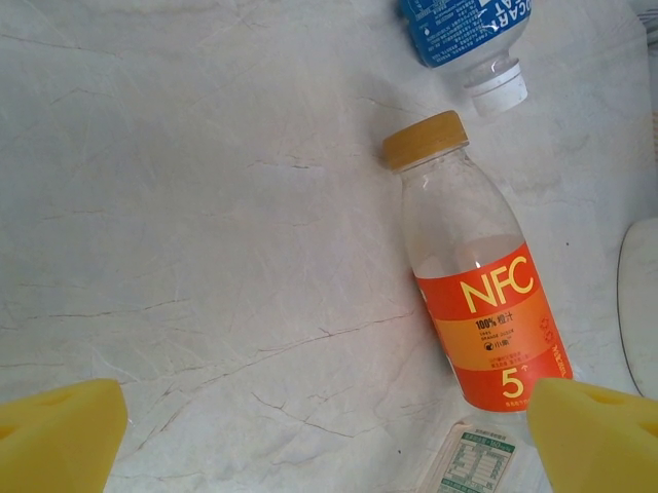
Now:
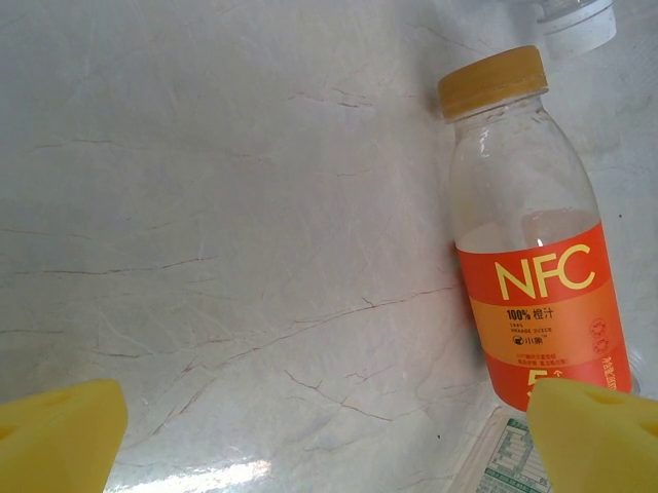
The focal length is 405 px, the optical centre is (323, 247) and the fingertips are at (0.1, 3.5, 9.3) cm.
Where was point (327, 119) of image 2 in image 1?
[282, 180]
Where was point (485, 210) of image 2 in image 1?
[434, 242]
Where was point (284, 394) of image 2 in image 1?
[252, 414]
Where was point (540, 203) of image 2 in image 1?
[480, 232]
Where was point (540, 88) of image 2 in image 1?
[462, 142]
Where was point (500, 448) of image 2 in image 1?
[454, 459]
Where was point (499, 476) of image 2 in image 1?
[453, 484]
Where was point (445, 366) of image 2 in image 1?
[401, 386]
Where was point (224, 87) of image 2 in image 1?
[194, 162]
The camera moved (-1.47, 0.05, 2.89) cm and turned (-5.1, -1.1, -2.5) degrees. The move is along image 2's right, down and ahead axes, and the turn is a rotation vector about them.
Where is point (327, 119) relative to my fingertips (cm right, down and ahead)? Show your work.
Match in image 1: (282, 180)
Lens distortion: small
With the camera's turn undone = (282, 180) rotated by (5.1, 1.1, 2.5) degrees = (293, 141)
Parallax in x = 293 − 327 = -34 px
Pixels from centre = 293 − 323 = -30 px
Depth = (focal length × move right − pixels from centre × move ahead) ÷ parallax = (405 × (-1.47) − (-30) × 2.89) ÷ (-34) = (-595.35 − (-86.7)) ÷ (-34) = -508.65 ÷ (-34) = 15.0 cm
Right of the camera = (x − centre x) × depth ÷ focal length = (327 − 323) × 15.0 ÷ 405 = 0.1 cm
Down from the camera = (y − centre y) × depth ÷ focal length = (119 − 247) × 15.0 ÷ 405 = -4.7 cm
From the fingertips = (right, down, depth) − fingertips = (0.1, -4.7, 15.0) − (0.1, 3.5, 9.3) = (0.0, -8.2, 5.7) cm
Would closing now pinch that exact spot? no
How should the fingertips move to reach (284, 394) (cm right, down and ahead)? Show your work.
Match in image 1: (252, 414)
Lens distortion: small
With the camera's turn undone = (252, 414) rotated by (5.1, 1.1, 2.5) degrees = (256, 370)
Parallax in x = 256 − 284 = -28 px
Pixels from centre = 256 − 323 = -67 px
Depth = (focal length × move right − pixels from centre × move ahead) ÷ parallax = (405 × (-1.47) − (-67) × 2.89) ÷ (-28) = (-595.35 − (-193.63)) ÷ (-28) = -401.72 ÷ (-28) = 14.3 cm
Right of the camera = (x − centre x) × depth ÷ focal length = (284 − 323) × 14.3 ÷ 405 = -1.4 cm
Down from the camera = (y − centre y) × depth ÷ focal length = (394 − 247) × 14.3 ÷ 405 = 5.2 cm
From the fingertips = (right, down, depth) − fingertips = (-1.4, 5.2, 14.3) − (0.1, 3.5, 9.3) = (-1.5, 1.7, 5.0) cm
Would closing now pinch that exact spot? no
